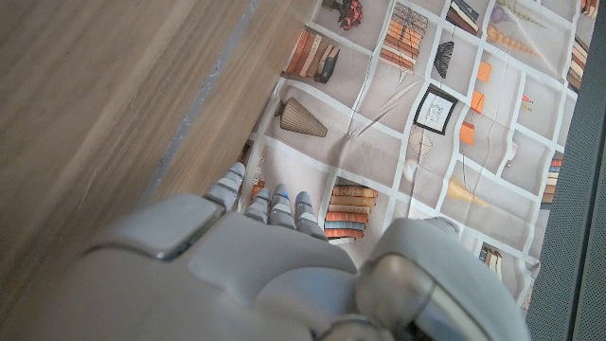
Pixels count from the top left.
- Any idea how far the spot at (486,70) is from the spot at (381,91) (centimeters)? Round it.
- 35 cm
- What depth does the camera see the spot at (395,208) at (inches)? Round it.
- 20 in
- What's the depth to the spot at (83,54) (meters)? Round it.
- 0.10 m
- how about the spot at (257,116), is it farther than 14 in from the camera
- yes
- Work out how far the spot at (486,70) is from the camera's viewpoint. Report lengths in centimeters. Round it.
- 63 cm
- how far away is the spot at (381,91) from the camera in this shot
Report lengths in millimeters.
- 567 mm
